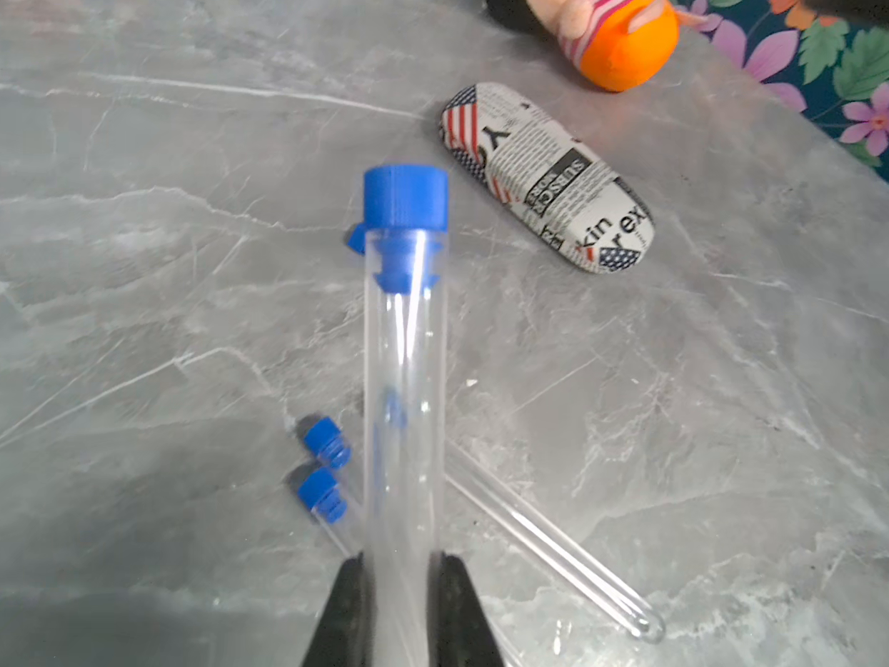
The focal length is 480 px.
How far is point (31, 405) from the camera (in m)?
0.215
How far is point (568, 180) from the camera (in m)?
0.296
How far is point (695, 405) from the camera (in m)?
0.278
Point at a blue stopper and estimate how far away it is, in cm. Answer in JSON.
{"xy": [317, 490], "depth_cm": 20.8}
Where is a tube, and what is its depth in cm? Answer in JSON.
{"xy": [403, 190], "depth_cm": 8.0}
